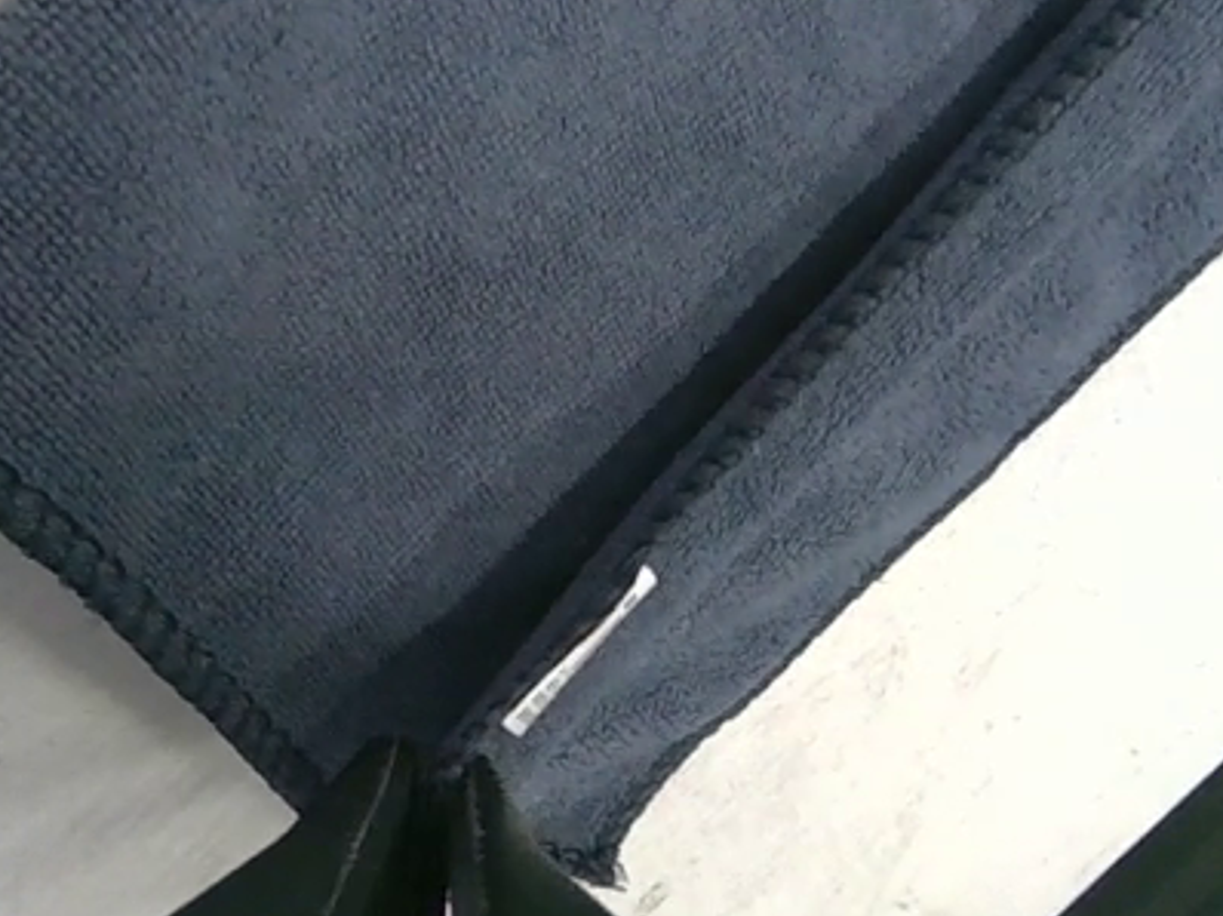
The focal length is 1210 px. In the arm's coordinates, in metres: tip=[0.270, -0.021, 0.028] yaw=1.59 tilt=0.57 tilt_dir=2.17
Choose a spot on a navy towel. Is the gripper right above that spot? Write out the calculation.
Navy towel: pixel (391, 278)
Spot straight below the gripper: (380, 710)
Error right in the picture ≈ 0.005 m
Error up in the picture ≈ 0.056 m
Picture right, in the arm's axes = (cos(yaw), sin(yaw)) = (cos(1.59), sin(1.59)) = (-0.019, 1.000)
Picture up, in the arm's axes = (-sin(yaw), cos(yaw)) = (-1.000, -0.019)
Move = error right × picture right + error up × picture up = 0.005 × (-0.019, 1.000) + 0.056 × (-1.000, -0.019) = (-0.056, 0.004) m
Target = tip + move = (0.270, -0.021) + (-0.056, 0.004) = (0.214, -0.017) m
Length of the move = √((-0.056)² + 0.004²) = 0.056 m
Lined up (within 0.02 m)? 0.056 ≥ 0.02, so no
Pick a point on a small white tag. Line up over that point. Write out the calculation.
Small white tag: pixel (582, 653)
Spot straight below the gripper: (380, 710)
Error right in the picture ≈ 0.029 m
Error up in the picture ≈ 0.002 m
Picture right, in the arm's axes = (cos(yaw), sin(yaw)) = (cos(1.59), sin(1.59)) = (-0.019, 1.000)
Picture up, in the arm's axes = (-sin(yaw), cos(yaw)) = (-1.000, -0.019)
Move = error right × picture right + error up × picture up = 0.029 × (-0.019, 1.000) + 0.002 × (-1.000, -0.019) = (-0.003, 0.029) m
Target = tip + move = (0.270, -0.021) + (-0.003, 0.029) = (0.267, 0.008) m
Length of the move = √((-0.003)² + 0.029²) = 0.029 m
Already lined up (within 0.02 m)? 0.029 ≥ 0.02, so no
